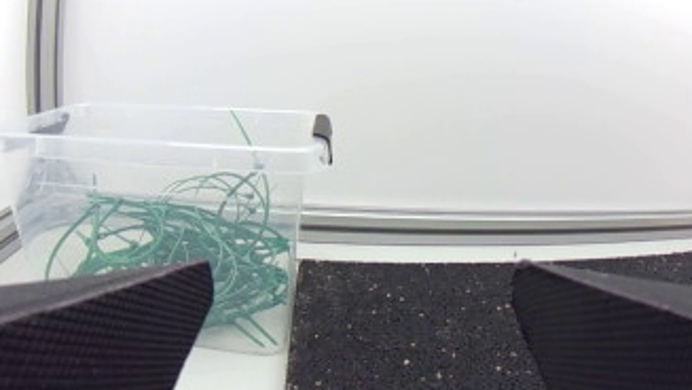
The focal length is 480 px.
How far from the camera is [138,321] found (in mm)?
82

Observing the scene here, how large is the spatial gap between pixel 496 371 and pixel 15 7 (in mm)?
666

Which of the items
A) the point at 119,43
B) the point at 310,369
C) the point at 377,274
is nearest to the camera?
the point at 310,369

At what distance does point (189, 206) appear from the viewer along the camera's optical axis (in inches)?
12.69

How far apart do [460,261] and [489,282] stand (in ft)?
0.183

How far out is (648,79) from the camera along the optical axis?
611 mm

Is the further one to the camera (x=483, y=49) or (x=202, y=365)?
(x=483, y=49)

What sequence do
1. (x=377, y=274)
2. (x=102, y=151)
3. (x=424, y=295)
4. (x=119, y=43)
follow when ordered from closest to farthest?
(x=102, y=151) → (x=424, y=295) → (x=377, y=274) → (x=119, y=43)

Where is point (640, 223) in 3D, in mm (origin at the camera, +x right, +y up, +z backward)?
(447, -54, -635)

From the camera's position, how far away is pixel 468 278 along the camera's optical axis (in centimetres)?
49.9

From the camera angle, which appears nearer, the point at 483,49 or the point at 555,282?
the point at 555,282

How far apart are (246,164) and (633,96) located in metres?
0.600

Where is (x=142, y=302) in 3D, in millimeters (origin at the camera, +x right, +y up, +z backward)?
(-38, -21, -84)

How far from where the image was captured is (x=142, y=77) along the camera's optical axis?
0.585m

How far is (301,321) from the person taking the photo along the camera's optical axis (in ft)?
1.340

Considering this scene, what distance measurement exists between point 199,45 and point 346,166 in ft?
0.816

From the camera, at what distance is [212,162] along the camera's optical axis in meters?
0.303

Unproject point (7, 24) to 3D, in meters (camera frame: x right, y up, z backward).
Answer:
(-0.427, 0.199, -0.463)

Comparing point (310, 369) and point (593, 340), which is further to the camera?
point (310, 369)

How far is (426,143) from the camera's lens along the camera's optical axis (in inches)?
24.73

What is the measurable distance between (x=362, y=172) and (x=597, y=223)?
35.0 cm

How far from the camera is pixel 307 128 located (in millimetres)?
470

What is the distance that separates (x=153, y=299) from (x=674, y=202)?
0.833 meters
